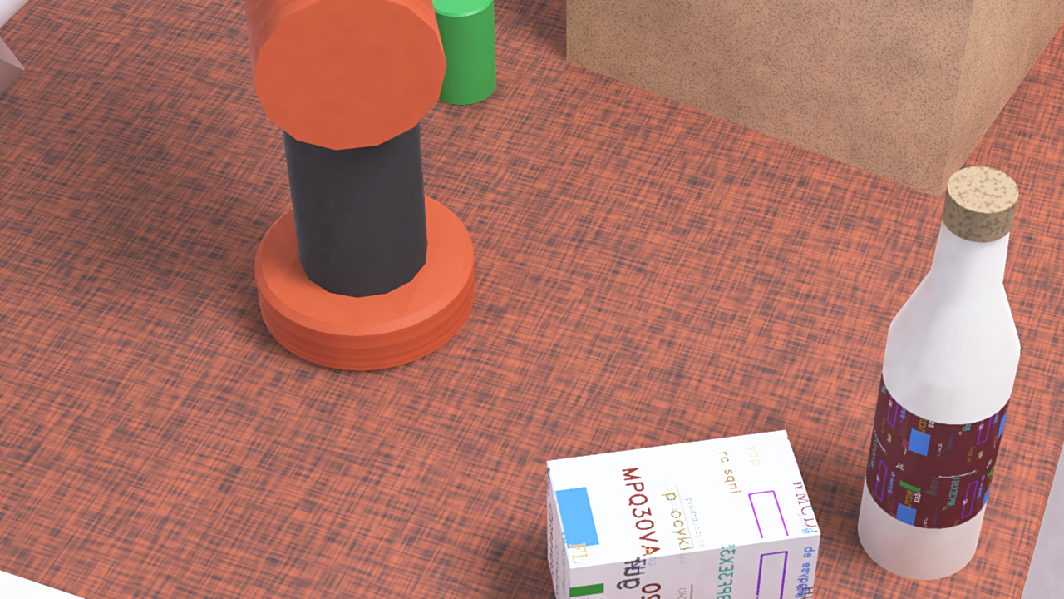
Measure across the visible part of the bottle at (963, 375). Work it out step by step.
Real span ≈ 5.9 cm
Opposite edges: (883, 359), (1012, 385)
Apparent span = √((1012 − 883)² + (385 − 359)²) = 132 px
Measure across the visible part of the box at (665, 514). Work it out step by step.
Real span ≈ 12.5 cm
Opposite edges: (547, 514), (813, 514)
Apparent span = 813 − 547 = 266 px
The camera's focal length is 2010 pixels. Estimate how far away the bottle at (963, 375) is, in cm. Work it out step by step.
Distance from the camera = focal length × real span ÷ apparent span = 2010 × 5.9 ÷ 132 = 89.8 cm
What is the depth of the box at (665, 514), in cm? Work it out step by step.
Distance from the camera = focal length × real span ÷ apparent span = 2010 × 12.5 ÷ 266 = 94.5 cm
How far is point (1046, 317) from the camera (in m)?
1.12
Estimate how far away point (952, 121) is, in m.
1.16
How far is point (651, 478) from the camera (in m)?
0.94
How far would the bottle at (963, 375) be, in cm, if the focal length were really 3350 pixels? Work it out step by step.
Distance from the camera = focal length × real span ÷ apparent span = 3350 × 5.9 ÷ 132 = 149.7 cm
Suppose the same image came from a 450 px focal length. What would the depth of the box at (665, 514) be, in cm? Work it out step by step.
Distance from the camera = focal length × real span ÷ apparent span = 450 × 12.5 ÷ 266 = 21.1 cm
